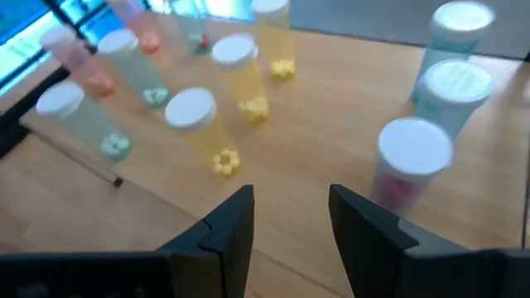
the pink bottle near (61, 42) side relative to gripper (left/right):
left
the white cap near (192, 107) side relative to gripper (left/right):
left
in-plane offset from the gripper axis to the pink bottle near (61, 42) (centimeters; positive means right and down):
[-18, -6]
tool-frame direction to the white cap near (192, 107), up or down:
up
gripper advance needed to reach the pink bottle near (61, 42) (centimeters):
13
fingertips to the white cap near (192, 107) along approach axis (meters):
0.04
